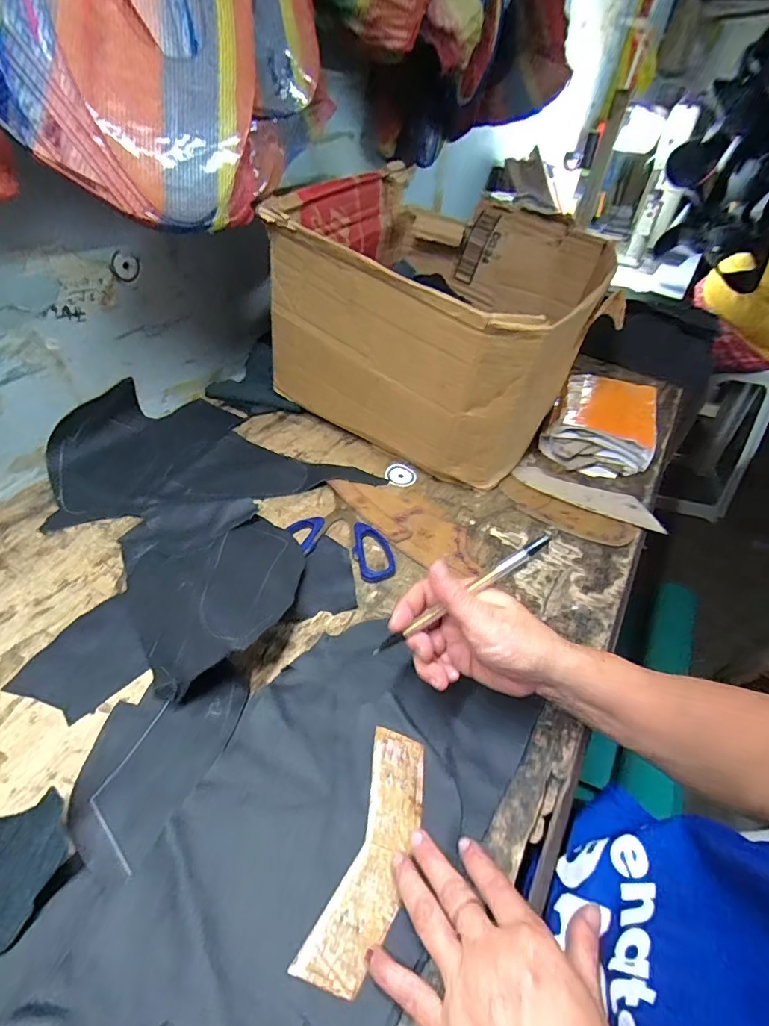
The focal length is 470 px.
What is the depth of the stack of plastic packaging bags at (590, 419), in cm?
69.4
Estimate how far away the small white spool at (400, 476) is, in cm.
60.4
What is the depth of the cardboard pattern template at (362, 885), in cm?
30.2
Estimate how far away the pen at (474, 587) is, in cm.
31.8
